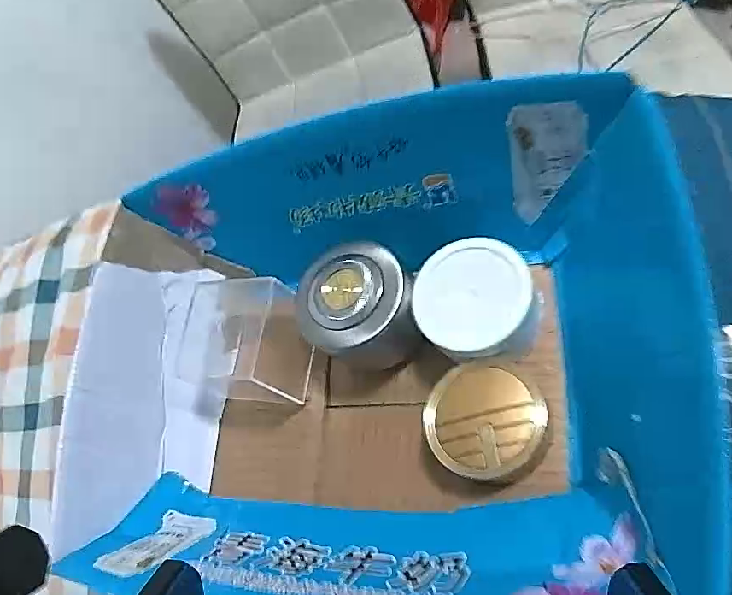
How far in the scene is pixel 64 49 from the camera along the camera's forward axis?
79.5 cm

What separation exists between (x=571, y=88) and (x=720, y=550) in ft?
0.675

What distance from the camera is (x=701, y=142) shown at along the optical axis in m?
0.296

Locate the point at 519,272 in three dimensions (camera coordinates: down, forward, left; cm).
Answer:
(-1.5, 26.3, -7.8)

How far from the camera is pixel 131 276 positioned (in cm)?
33.5

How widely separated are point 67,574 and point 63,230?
1.483 ft

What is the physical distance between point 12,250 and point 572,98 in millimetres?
713

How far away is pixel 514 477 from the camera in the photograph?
256 mm

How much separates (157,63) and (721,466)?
3.975 ft

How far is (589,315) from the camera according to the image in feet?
0.827

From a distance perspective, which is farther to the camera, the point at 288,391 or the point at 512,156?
the point at 288,391

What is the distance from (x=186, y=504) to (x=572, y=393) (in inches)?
9.97

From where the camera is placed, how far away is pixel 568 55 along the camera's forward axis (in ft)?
2.476

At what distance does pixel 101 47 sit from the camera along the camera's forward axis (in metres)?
0.879

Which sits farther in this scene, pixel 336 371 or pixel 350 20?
pixel 350 20

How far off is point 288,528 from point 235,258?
0.187 meters

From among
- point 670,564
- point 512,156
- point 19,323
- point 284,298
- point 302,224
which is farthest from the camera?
point 19,323

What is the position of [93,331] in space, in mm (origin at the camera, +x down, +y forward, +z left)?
(13, 307, 175)

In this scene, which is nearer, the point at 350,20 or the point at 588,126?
the point at 588,126

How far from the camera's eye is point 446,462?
252 mm

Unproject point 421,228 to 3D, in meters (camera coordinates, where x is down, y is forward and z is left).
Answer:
(-0.042, 0.314, -0.033)

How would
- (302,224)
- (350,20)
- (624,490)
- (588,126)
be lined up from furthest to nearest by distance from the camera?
(350,20) > (302,224) > (588,126) > (624,490)

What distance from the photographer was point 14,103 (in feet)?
2.312
